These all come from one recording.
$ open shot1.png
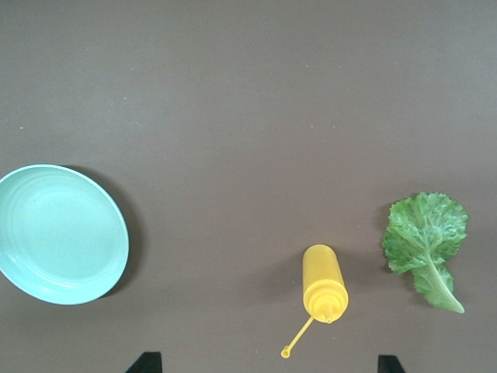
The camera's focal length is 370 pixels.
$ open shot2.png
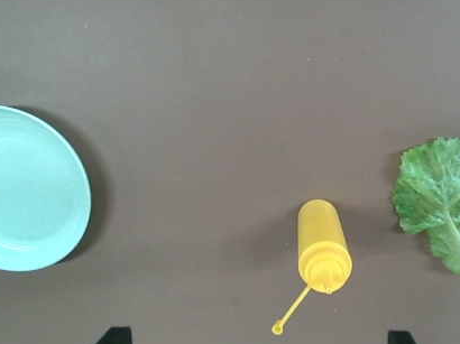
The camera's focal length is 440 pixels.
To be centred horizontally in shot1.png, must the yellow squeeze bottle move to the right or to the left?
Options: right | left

left

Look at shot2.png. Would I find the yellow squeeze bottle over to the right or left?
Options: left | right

right

